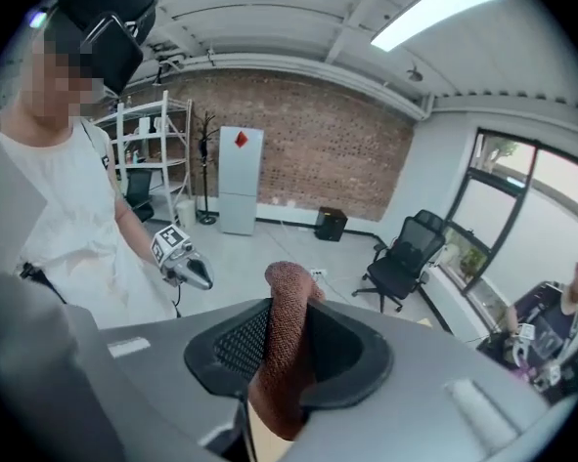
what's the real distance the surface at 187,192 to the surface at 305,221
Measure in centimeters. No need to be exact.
229 cm.
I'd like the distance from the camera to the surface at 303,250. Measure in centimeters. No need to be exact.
224 cm.
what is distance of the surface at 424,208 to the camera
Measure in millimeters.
1864 mm.
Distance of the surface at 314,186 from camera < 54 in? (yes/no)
No.
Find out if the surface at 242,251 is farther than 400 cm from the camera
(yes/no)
No.
